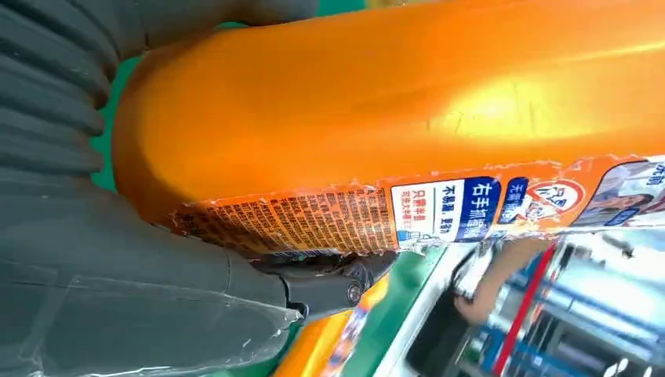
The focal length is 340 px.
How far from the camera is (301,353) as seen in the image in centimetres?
43.4

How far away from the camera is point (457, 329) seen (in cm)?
93.2

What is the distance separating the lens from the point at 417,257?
726mm

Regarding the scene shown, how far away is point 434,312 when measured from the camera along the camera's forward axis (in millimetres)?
967

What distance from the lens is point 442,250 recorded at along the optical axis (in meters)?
0.840

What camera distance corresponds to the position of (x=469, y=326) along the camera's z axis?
0.936 m

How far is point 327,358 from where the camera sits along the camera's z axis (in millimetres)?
436

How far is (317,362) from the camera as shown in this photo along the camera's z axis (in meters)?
0.431

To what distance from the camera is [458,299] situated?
0.962 meters
